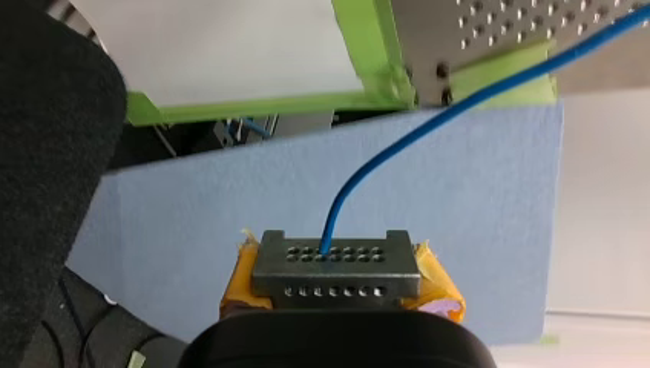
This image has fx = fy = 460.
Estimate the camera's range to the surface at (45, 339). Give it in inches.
25 inches, roughly.
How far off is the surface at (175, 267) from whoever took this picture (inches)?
25 inches from the camera.
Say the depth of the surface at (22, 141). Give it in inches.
I'd say 16 inches.
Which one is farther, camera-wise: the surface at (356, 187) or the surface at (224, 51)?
That would be the surface at (356, 187).
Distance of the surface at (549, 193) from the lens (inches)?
Depth: 20 inches.
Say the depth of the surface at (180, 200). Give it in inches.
About 21 inches from the camera.
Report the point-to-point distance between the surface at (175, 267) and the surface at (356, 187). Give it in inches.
12 inches
